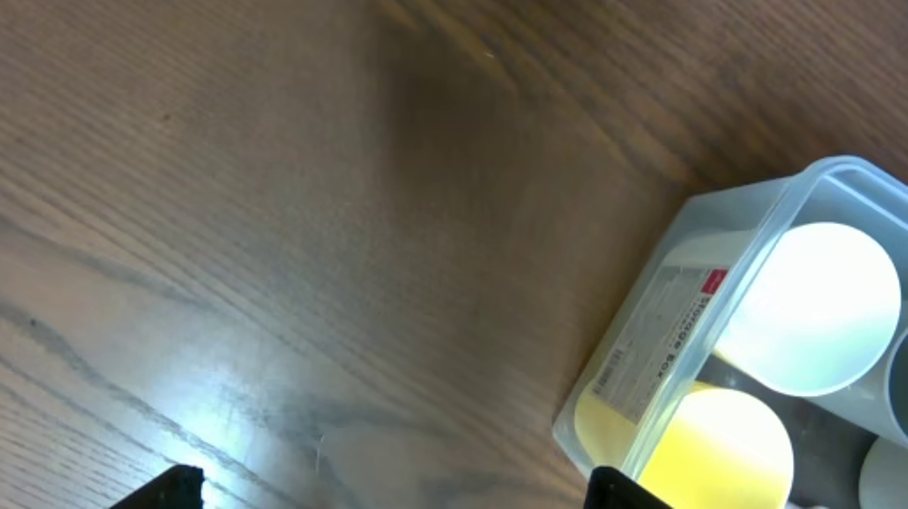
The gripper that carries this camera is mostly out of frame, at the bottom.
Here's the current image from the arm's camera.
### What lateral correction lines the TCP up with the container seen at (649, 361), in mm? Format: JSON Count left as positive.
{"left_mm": -121}

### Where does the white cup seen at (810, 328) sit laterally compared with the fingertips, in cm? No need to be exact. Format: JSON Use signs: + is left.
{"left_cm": -18}

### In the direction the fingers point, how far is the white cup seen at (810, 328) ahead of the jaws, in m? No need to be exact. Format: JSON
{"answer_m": 0.14}

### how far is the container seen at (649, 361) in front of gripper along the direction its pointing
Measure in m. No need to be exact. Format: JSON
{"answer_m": 0.15}

